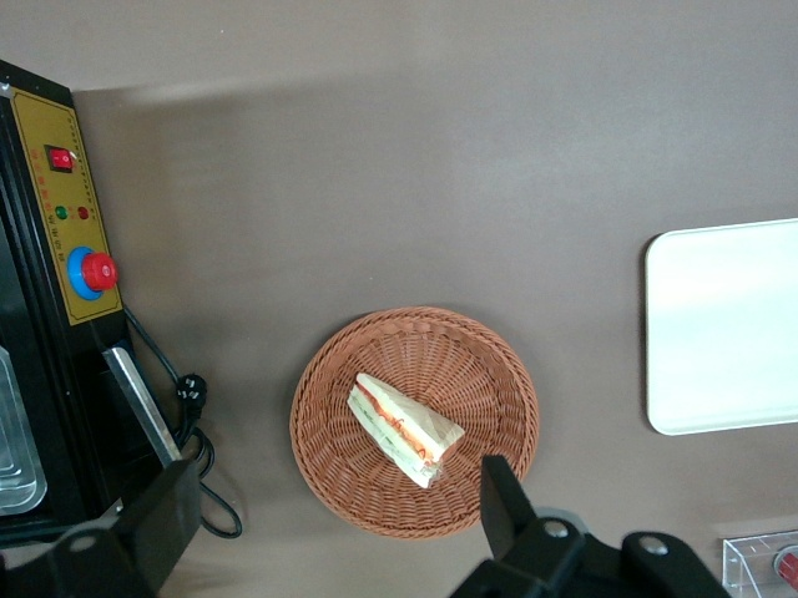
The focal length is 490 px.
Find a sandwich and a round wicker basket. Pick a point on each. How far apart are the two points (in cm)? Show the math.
Sandwich: pixel (402, 427), depth ≈ 52.8 cm
Round wicker basket: pixel (499, 386), depth ≈ 59.4 cm
Gap across the image ≈ 12.4 cm
Depth gap = 59.4 − 52.8 = 6.6 cm
Straight-line distance = √(gap across the image² + depth gap²) = √(12.4² + 6.6²) = 14.0 cm
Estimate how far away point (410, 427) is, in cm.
52.2
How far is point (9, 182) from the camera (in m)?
0.425
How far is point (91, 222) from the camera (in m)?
0.541
